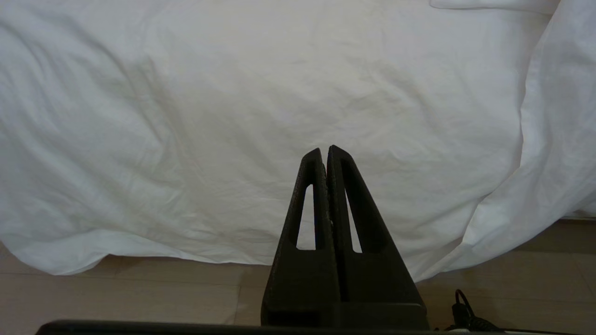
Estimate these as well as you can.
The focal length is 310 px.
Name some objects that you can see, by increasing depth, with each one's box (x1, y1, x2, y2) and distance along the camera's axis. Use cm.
white bed sheet: [0, 0, 585, 280], 41.1 cm
black cable: [446, 289, 505, 332], 71.9 cm

